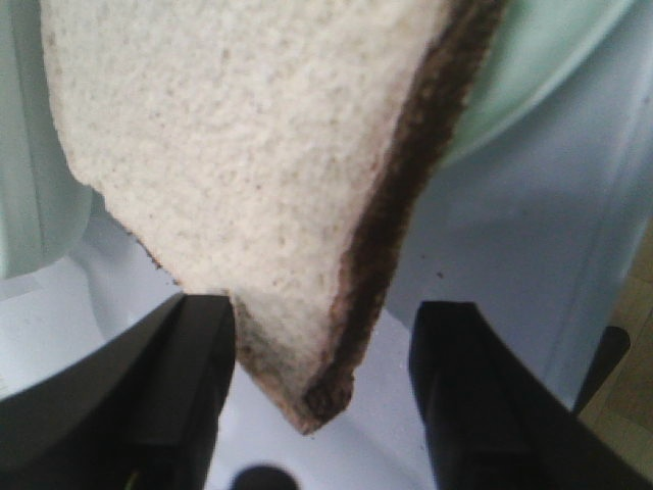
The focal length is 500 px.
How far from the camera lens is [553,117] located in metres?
0.101

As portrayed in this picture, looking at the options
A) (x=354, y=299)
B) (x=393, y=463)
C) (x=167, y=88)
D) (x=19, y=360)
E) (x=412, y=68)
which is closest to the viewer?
(x=412, y=68)

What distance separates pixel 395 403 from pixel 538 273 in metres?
0.065

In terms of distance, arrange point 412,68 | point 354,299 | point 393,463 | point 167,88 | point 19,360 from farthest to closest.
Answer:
1. point 19,360
2. point 393,463
3. point 167,88
4. point 354,299
5. point 412,68

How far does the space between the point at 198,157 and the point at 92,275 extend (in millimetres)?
207

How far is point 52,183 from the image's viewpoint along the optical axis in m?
0.197

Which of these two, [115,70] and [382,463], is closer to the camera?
[115,70]

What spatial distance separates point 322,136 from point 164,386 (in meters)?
0.052

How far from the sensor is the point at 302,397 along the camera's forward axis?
4.57 inches

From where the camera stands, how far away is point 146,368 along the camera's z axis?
0.284 ft

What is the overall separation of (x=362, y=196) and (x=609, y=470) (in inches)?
2.16

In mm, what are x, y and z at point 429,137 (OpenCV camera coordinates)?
(18, -15, 87)

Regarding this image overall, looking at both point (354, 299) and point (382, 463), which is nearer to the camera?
point (354, 299)

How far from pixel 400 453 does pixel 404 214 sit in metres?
0.094

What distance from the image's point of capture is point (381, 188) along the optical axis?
0.089m

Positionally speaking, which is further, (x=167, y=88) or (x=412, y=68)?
(x=167, y=88)

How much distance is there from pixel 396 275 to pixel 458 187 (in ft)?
0.107

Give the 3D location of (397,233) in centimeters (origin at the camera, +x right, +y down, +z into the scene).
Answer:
(1.4, 0.2, 9.7)

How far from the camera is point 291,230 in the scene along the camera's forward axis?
10.6cm

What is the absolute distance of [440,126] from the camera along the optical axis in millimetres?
88

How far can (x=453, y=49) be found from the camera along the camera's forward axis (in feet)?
0.261

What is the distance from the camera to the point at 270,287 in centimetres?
11.4

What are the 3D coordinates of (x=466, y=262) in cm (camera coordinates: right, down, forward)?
(3.4, 1.0, 12.2)
